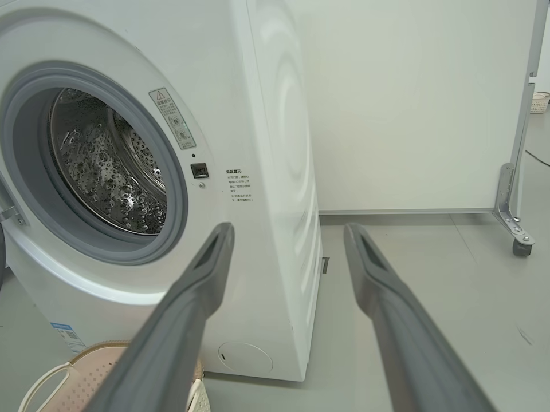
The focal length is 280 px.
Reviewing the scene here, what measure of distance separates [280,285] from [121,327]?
1.200ft

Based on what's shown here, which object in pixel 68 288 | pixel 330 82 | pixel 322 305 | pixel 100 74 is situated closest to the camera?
pixel 100 74

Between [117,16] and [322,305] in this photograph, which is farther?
[322,305]

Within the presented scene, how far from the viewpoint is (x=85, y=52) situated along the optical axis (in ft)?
1.11

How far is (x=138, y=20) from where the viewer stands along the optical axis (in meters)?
0.30

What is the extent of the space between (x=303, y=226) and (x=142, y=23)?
41.2 cm

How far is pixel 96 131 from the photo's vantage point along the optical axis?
1.924ft

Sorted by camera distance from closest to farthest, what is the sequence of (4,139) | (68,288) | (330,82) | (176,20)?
(176,20), (4,139), (68,288), (330,82)

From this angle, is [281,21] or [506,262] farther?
[506,262]

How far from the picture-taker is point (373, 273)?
0.08 m

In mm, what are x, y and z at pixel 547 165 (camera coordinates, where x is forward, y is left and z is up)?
(1258, -1249, 191)

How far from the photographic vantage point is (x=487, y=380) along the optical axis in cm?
47.7

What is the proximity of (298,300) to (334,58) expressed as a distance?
672mm

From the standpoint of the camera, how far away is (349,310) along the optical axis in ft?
2.25

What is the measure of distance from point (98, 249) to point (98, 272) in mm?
56

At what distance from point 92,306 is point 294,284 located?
1.322ft

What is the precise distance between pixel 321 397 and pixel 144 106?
22.30 inches

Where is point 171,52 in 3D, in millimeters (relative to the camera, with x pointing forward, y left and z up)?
(306, 111, 163)

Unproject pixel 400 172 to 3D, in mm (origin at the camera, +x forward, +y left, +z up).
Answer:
(892, -392, 107)

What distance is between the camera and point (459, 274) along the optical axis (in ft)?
2.41

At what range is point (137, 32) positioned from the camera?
12.00 inches

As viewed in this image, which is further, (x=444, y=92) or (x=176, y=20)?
(x=444, y=92)

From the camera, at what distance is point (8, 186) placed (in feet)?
1.54
